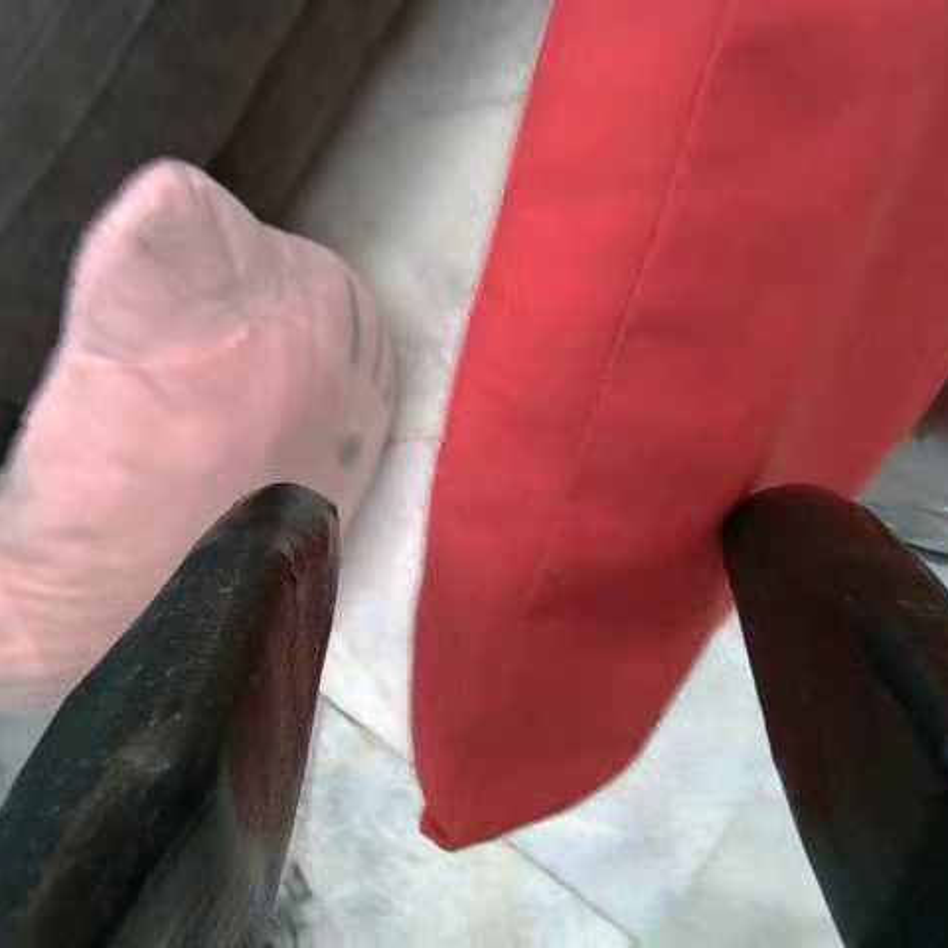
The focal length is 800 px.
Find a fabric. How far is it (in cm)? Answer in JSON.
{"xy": [222, 366], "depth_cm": 49.7}
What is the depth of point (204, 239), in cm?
47.5
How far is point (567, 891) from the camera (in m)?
0.678
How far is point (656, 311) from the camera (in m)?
0.080
